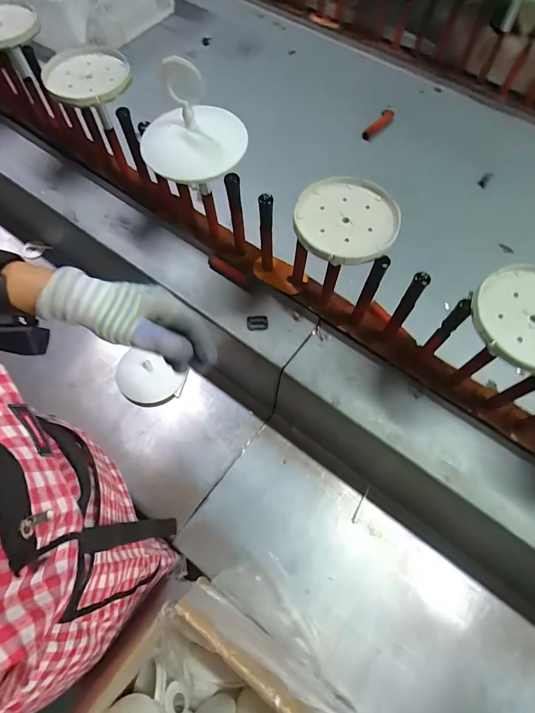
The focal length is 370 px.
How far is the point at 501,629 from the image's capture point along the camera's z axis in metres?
0.56

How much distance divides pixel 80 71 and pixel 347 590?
823mm

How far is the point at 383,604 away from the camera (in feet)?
1.86

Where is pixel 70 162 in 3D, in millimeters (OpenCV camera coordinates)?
(-352, -346, 668)

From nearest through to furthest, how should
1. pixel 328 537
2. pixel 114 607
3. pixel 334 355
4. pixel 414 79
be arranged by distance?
1. pixel 114 607
2. pixel 334 355
3. pixel 328 537
4. pixel 414 79

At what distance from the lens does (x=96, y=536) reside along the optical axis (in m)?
0.37

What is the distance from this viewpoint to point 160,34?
878 millimetres

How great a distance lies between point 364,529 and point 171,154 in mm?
598

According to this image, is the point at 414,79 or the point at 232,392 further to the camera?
the point at 414,79

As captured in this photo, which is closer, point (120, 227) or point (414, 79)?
point (120, 227)

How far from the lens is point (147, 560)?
48.6 centimetres

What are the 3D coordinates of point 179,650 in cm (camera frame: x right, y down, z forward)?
(-13.9, 46.5, 59.3)

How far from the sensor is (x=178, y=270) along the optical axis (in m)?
0.61

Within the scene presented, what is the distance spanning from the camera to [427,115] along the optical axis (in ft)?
2.81

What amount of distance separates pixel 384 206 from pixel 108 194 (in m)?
0.48

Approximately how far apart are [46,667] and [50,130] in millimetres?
793

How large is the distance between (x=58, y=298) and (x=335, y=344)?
0.35m

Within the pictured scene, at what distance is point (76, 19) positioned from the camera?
698 mm

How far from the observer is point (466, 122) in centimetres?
79.4

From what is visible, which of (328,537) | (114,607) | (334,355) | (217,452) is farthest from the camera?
(217,452)

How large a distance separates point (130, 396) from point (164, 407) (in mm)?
67

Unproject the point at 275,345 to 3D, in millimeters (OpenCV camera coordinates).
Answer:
(12, -16, 544)
